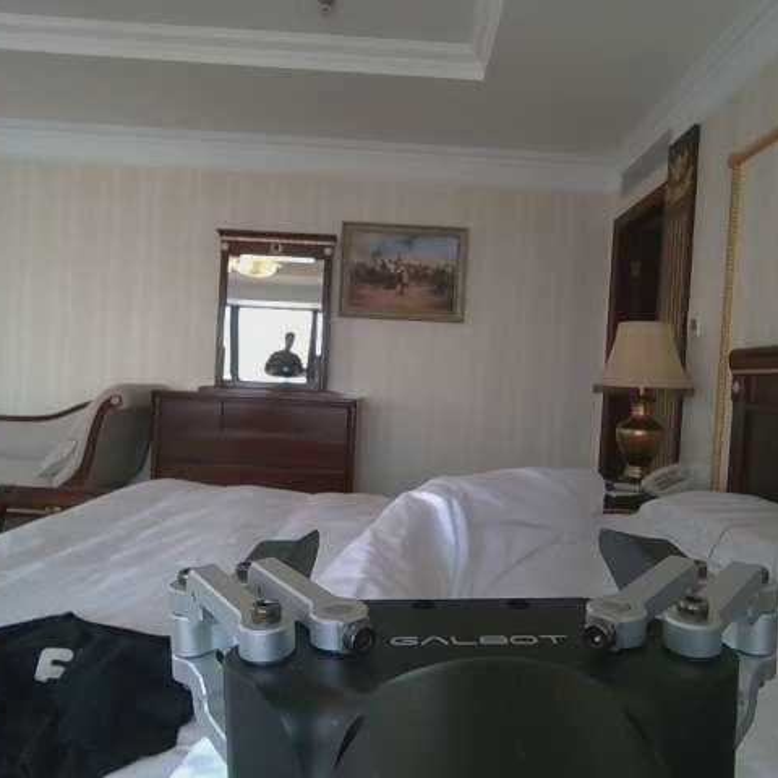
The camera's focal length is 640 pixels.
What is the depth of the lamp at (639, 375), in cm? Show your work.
Actual span ≈ 55.2 cm
Edges: (624, 323), (660, 443)
Span in the image = √((660 - 624)² + (443 - 323)²) = 125 px
Depth = focal length × actual span / span in the image = 640 × 55.2 / 125 = 282.6 cm
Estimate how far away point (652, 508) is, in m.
2.140
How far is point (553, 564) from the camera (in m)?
1.147
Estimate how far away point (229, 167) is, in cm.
403.9
